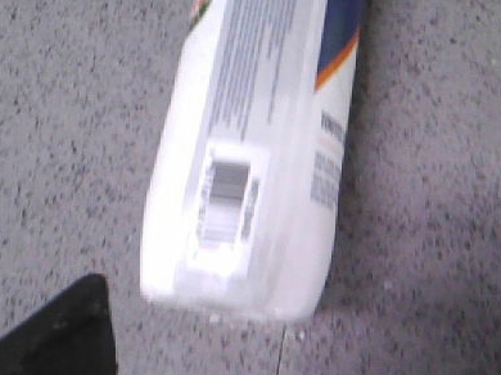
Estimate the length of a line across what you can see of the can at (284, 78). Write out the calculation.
Physical size: about 6.9 cm
Edges: (178, 65), (350, 87)
Size in the image = sqrt((350 - 178)^2 + (87 - 65)^2) = 173 px
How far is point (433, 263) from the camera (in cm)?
26.9
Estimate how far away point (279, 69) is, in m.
0.234
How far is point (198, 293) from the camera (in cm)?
21.0
